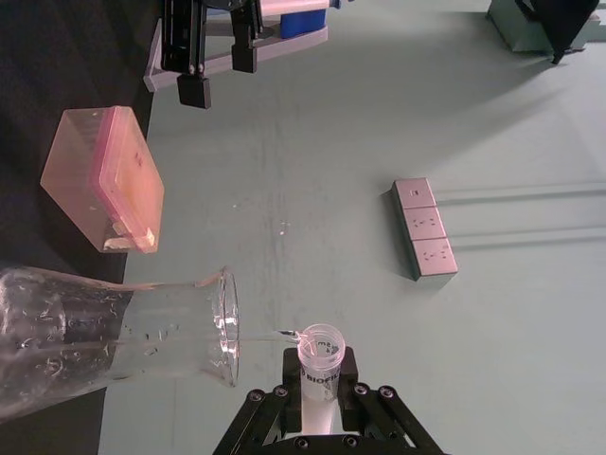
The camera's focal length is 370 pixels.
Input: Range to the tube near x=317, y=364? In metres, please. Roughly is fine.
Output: 0.14
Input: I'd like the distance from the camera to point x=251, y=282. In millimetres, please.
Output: 804
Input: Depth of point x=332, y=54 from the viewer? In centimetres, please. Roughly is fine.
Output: 121
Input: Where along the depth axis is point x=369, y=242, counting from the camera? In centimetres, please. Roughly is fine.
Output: 87
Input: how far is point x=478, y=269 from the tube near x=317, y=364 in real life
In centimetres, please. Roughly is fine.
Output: 82
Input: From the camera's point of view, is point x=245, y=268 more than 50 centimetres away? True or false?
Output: true
